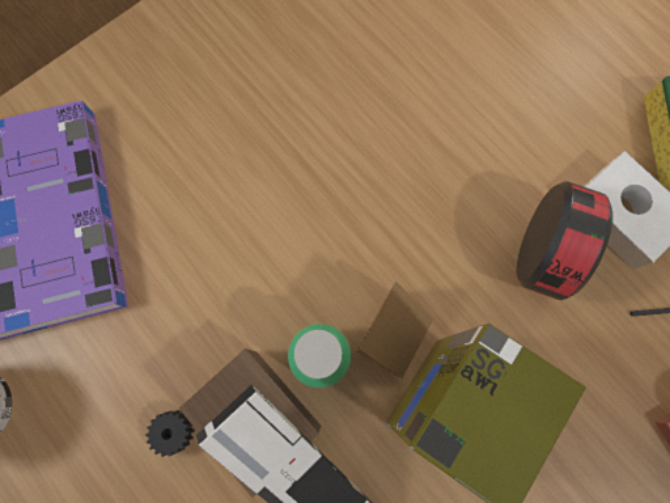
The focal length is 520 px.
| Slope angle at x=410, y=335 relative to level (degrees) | 55° |
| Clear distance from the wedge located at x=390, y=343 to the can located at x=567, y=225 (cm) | 7.2 cm |
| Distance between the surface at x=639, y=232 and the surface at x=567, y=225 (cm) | 10.0 cm |
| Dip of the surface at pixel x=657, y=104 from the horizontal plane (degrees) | 89° |
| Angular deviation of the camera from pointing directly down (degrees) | 13° |
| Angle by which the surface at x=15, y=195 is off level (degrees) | 0° |
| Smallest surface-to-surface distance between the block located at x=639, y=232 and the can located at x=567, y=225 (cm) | 0.6 cm |
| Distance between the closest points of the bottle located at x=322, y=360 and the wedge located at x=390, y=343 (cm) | 0.6 cm |
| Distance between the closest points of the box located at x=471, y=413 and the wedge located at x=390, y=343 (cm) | 0.7 cm |
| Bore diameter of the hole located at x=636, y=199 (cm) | 2.5 cm |
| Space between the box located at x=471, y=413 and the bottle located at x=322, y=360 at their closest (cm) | 4.7 cm |
